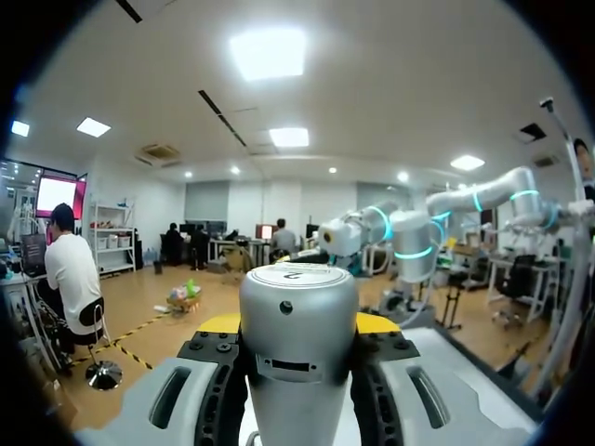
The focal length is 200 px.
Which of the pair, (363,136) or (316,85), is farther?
(363,136)

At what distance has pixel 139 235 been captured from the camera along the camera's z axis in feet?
11.878

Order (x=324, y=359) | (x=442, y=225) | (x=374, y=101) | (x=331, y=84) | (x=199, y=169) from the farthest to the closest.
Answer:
(x=199, y=169), (x=374, y=101), (x=331, y=84), (x=442, y=225), (x=324, y=359)

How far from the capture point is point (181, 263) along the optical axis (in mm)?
4555

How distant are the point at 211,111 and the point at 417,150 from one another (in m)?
3.453

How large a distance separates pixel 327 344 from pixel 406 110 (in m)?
2.773

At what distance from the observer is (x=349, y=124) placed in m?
2.524

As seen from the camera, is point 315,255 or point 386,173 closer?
point 315,255

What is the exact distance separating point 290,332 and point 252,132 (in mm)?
3312

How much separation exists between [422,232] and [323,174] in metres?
4.546

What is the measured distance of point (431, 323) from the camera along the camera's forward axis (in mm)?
550

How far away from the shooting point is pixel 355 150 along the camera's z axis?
345.7 cm

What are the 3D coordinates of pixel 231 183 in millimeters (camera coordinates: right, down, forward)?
(-1882, -1250, 4949)

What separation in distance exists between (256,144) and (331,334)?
3.714 metres

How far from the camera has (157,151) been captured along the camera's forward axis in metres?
2.977

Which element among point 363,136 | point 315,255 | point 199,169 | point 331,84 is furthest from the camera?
point 199,169

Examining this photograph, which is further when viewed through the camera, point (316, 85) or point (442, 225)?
point (316, 85)

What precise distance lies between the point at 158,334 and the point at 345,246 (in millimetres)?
2080

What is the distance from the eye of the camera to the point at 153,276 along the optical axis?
3.205 m

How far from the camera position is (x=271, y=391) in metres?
0.064

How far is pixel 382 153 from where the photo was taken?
3.401 metres

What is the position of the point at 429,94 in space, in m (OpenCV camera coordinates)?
(1.433, -1.537, 1.475)

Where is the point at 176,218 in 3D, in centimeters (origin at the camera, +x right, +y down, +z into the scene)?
(-365.6, -32.8, 488.0)
